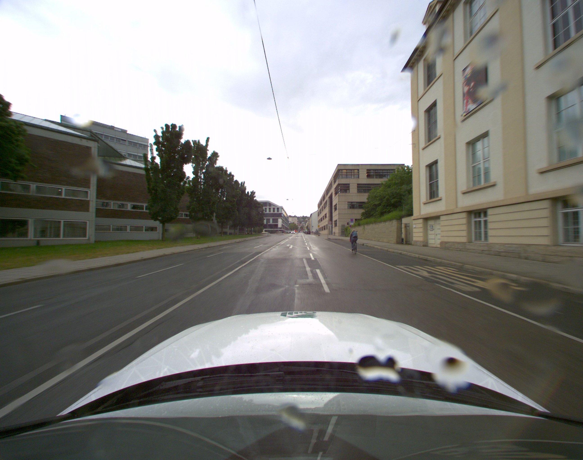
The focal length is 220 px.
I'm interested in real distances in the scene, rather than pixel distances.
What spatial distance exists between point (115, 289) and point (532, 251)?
16153mm

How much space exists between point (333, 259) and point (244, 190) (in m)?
49.6

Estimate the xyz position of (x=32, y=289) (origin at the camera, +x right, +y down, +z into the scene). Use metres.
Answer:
(-7.54, 1.72, 6.25)

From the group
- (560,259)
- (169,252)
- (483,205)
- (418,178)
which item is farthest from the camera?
(418,178)

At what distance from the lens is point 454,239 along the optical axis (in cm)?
1494

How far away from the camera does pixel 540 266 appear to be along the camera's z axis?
813cm

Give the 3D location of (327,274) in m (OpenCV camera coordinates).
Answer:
(1.08, 1.54, 7.42)

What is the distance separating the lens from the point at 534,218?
9.84m

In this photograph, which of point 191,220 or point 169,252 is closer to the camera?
point 169,252

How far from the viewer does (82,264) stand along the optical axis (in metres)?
10.4

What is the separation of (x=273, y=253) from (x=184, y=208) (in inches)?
1242

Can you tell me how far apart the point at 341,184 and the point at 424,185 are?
120ft

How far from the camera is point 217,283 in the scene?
6.44 m

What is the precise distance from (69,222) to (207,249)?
42.3ft

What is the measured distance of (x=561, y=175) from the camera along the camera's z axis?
8.90 m

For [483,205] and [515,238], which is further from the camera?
[483,205]

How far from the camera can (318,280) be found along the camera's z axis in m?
6.63

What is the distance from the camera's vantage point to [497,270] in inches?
305

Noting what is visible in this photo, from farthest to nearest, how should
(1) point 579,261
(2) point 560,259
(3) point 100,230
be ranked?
1. (3) point 100,230
2. (2) point 560,259
3. (1) point 579,261

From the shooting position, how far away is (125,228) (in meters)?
28.0

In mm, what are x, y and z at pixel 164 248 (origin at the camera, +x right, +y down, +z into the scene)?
(-10911, 1644, 18090)

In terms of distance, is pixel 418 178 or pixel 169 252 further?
pixel 418 178

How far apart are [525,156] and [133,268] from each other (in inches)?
736
